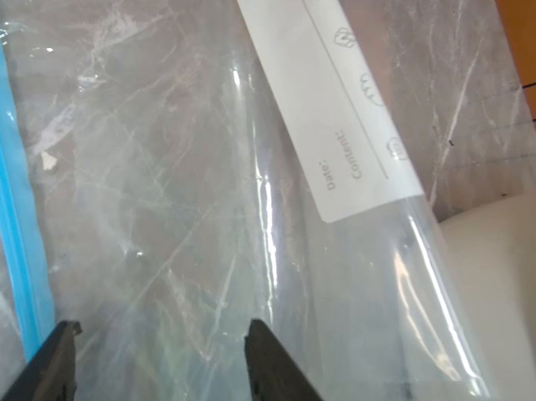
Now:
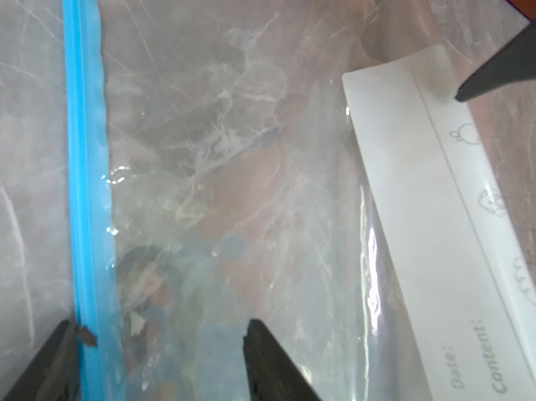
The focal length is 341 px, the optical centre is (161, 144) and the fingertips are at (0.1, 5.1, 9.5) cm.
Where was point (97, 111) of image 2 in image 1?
out of view
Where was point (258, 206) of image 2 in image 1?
[158, 77]
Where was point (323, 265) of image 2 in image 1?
[224, 126]
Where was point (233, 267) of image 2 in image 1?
[137, 123]
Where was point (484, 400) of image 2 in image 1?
[348, 188]
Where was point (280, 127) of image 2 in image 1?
[174, 15]
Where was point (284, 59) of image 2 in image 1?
out of view
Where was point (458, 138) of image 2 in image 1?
out of view
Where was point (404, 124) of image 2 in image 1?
out of view
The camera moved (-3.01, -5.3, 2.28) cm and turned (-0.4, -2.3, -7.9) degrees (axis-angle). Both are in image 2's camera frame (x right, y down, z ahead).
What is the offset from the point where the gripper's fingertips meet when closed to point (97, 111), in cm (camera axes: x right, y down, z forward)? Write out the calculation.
Same point in image 1: out of view, so can't triangulate
Estimated depth ≈ 11.3 cm
Right of the camera = (x - centre x) · depth / focal length = (97 - 161) · 11.3 / 341 = -2.1 cm
Down from the camera = (y - centre y) · depth / focal length = (111 - 144) · 11.3 / 341 = -1.1 cm
From the fingertips = (right, down, depth) - fingertips = (-2.1, -1.1, 11.3) - (0.1, 5.1, 9.5) = (-2.2, -6.2, 1.8) cm
Between the fingers? no
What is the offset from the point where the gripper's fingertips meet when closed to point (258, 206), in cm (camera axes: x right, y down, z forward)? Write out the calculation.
Same point in image 1: (158, 77)
Lens distortion: small
With the camera's turn undone = (158, 77) rotated by (0.4, 2.3, 7.9) degrees = (181, 76)
Disparity in y = 76 - 206 = -130 px
Pixels from centre = 76 - 144 = -68 px
Depth = (focal length · move down - pixels from centre · move ahead) / disparity = (341 · (-5.3) - (-68) · 2.28) / (-130) = (-1807.3 - (-155.04)) / (-130) = -1652.26 / (-130) = 12.7 cm
Right of the camera = (x - centre x) · depth / focal length = (258 - 161) · 12.7 / 341 = 3.6 cm
Down from the camera = (y - centre y) · depth / focal length = (206 - 144) · 12.7 / 341 = 2.3 cm
From the fingertips = (right, down, depth) - fingertips = (3.6, 2.3, 12.7) - (0.1, 5.1, 9.5) = (3.5, -2.8, 3.2) cm
Between the fingers? no
